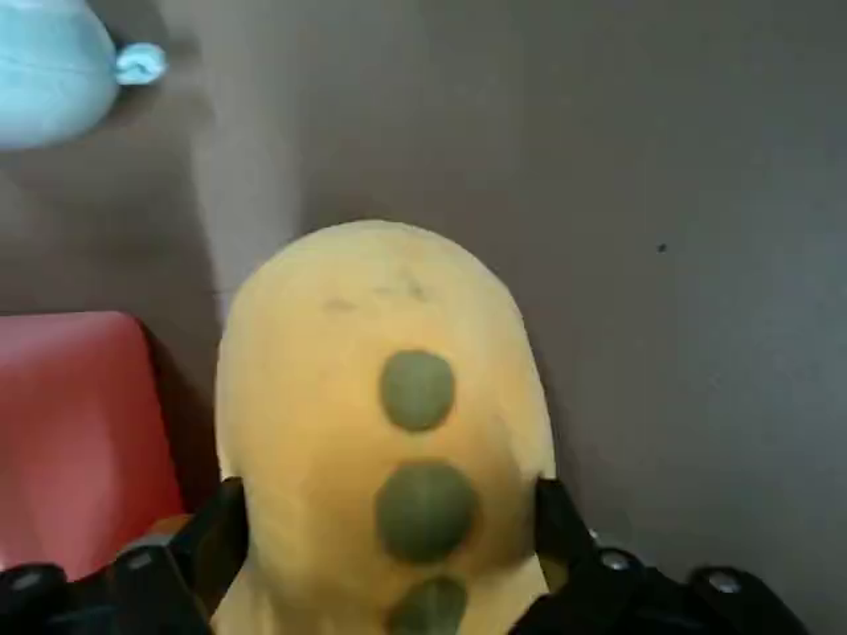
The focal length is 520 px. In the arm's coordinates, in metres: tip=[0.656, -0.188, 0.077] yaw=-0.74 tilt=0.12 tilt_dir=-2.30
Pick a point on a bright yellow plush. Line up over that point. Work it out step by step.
Bright yellow plush: at (384, 422)
Spot straight below the gripper: (398, 491)
Error right in the picture ≈ -0.001 m
Error up in the picture ≈ 0.033 m
Picture right, in the arm's axes = (cos(yaw), sin(yaw)) = (cos(-0.74), sin(-0.74)) = (0.738, -0.674)
Picture up, in the arm's axes = (-sin(yaw), cos(yaw)) = (0.674, 0.738)
Move = error right × picture right + error up × picture up = -0.001 × (0.738, -0.674) + 0.033 × (0.674, 0.738) = (0.022, 0.025) m
New position = tip + move = (0.656, -0.188) + (0.022, 0.025) = (0.678, -0.163) m
Length of the move = √(0.022² + 0.025²) = 0.033 m
Lined up already (within 0.02 m)? 0.033 ≥ 0.02, so no
